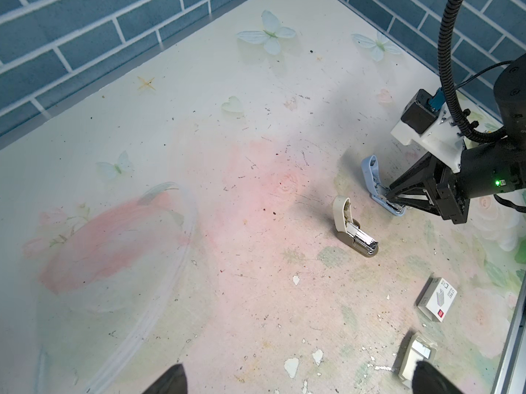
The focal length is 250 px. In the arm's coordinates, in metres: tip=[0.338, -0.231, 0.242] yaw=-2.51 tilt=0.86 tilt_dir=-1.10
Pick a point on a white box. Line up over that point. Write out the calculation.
White box: at (441, 294)
Going straight down, the gripper lands at: (260, 348)
Offset right in the image ≈ 0.254 m
Offset up in the image ≈ 0.064 m
Image right, in the arm's axes = (cos(yaw), sin(yaw)) = (cos(-2.51), sin(-2.51)) = (-0.807, -0.590)
Image up, in the arm's axes = (-sin(yaw), cos(yaw)) = (0.590, -0.807)
Move = offset right · image right + offset up · image up = 0.254 · (-0.807, -0.590) + 0.064 · (0.590, -0.807) = (-0.167, -0.202) m
New position = tip + move = (0.338, -0.231) + (-0.167, -0.202) = (0.171, -0.433) m
Distance to move = √((-0.167)² + (-0.202)²) = 0.262 m
Lined up already (within 0.02 m)? 0.262 ≥ 0.02, so no
